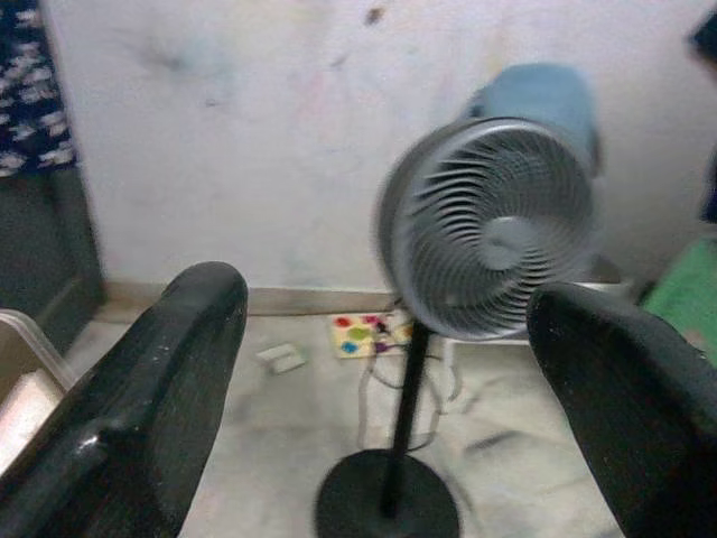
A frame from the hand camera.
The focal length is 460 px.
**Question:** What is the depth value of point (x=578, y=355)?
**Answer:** 3.3 in, roughly.

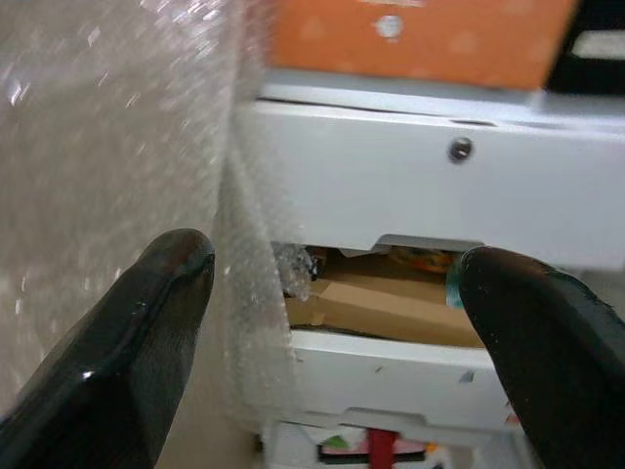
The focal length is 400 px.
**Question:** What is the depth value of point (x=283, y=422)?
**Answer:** 30.8 in, roughly.

